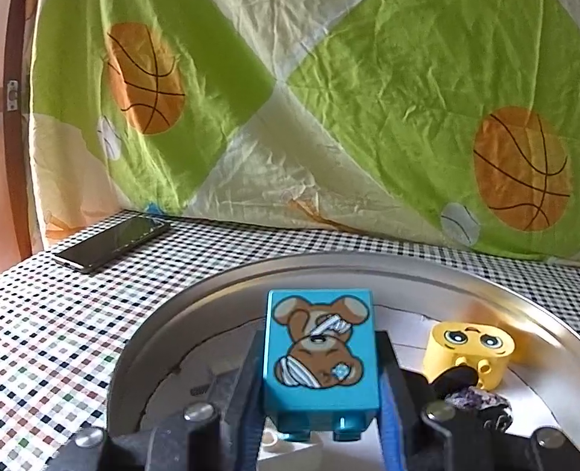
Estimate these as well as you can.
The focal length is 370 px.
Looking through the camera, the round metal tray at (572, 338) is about 17cm away.
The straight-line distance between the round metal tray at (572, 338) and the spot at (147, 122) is 52cm.
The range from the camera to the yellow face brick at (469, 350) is 21cm.
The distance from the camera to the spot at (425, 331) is 27cm.
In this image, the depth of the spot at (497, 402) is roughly 17cm.
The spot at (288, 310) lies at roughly 11cm from the camera.
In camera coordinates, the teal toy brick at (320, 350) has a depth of 10cm.
